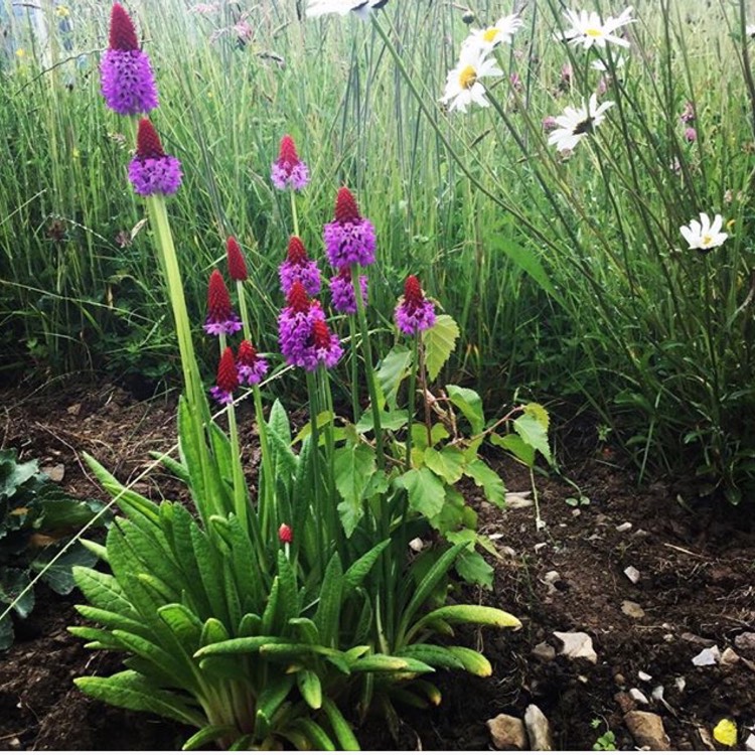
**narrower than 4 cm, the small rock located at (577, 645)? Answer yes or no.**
yes

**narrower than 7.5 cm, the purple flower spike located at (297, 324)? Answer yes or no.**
yes

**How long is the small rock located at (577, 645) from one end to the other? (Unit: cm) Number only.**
4.3

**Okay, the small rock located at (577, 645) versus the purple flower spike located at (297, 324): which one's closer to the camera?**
purple flower spike

